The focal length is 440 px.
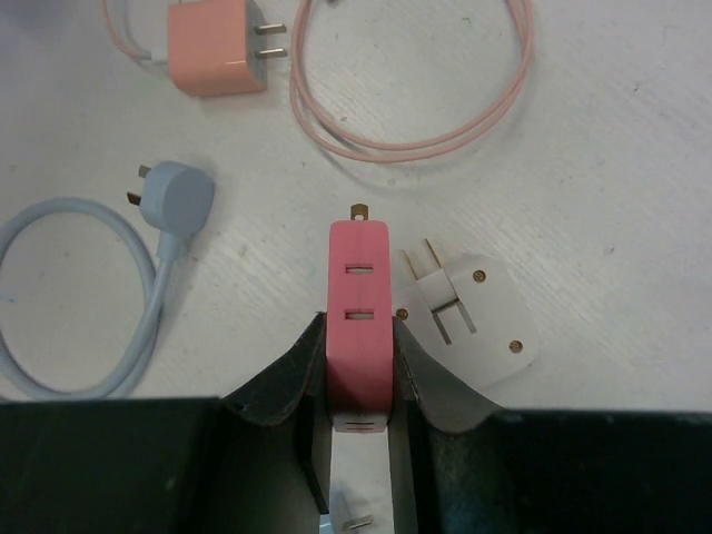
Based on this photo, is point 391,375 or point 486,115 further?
point 486,115

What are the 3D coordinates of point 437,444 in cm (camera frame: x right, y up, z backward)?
(0.9, -2.1, -5.4)

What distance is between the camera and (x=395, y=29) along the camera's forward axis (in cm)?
22.1

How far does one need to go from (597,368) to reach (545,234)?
0.068 metres

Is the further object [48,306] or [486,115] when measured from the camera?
[48,306]

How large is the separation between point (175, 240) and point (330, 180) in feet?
0.283

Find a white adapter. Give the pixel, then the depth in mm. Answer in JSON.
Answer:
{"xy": [473, 318], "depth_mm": 201}

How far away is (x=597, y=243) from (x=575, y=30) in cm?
10.2

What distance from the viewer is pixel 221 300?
24.0 cm

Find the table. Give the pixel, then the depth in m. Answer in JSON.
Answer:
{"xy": [623, 168], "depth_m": 0.202}

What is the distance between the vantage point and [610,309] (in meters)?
0.204

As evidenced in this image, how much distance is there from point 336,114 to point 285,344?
0.124 meters

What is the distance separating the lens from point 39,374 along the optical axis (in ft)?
0.864

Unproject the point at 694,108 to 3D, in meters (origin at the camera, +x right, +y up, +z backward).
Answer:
(0.150, 0.075, -0.197)

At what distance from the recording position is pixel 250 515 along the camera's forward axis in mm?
54

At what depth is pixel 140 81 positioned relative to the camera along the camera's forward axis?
0.248 m

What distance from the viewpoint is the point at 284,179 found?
233mm

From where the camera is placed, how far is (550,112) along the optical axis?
0.208 metres

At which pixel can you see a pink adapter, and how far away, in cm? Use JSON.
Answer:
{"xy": [358, 279], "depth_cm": 12.7}
